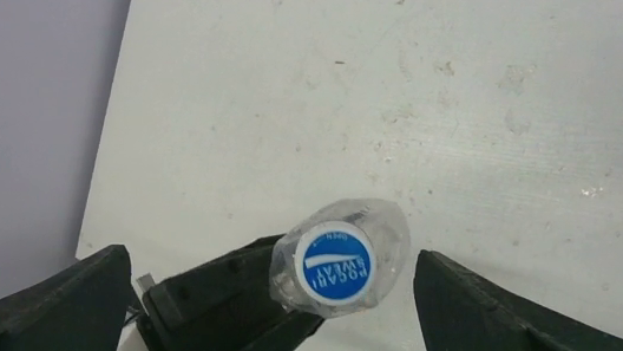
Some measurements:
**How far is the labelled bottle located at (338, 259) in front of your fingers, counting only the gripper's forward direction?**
0.6 inches

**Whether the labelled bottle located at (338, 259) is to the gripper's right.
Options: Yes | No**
Yes

